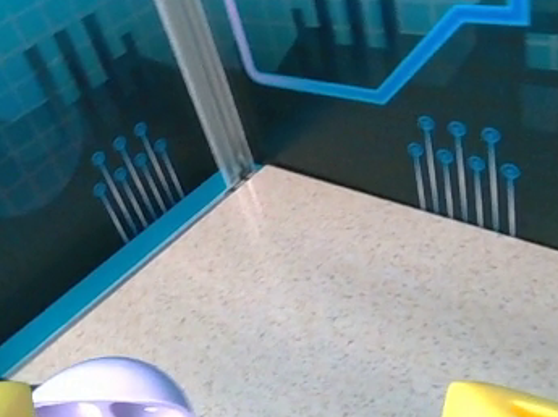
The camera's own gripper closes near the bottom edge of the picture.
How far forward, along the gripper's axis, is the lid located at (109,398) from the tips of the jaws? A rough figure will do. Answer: Around 5 cm forward.
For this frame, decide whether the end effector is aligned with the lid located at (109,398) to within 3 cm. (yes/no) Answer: No.
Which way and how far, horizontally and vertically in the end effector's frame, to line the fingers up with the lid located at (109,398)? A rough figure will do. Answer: Move 3 cm left and 5 cm down.
